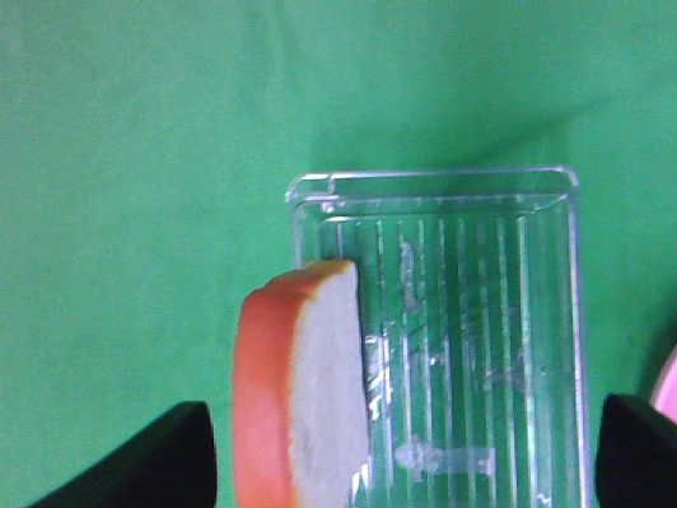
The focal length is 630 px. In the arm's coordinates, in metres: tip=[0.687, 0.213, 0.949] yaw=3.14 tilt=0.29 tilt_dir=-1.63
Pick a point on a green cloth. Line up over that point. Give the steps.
Green cloth: at (162, 121)
Going straight down, the gripper lands at: (390, 307)
Offset right in the picture ~ -0.121 m
Offset up in the picture ~ 0.095 m
Picture right, in the arm's axes = (cos(yaw), sin(yaw)) = (cos(3.14), sin(3.14)) = (-1.000, 0.002)
Picture up, in the arm's axes = (-sin(yaw), cos(yaw)) = (-0.002, -1.000)
Move = offset right * picture right + offset up * picture up = -0.121 * (-1.000, 0.002) + 0.095 * (-0.002, -1.000) = (0.121, -0.095) m
Goal = tip + move = (0.687, 0.213) + (0.121, -0.095) = (0.808, 0.118) m
Length of the move = sqrt(0.121**2 + (-0.095)**2) = 0.154 m
Lined up before moving (within 0.02 m)? 0.154 >= 0.02, so no
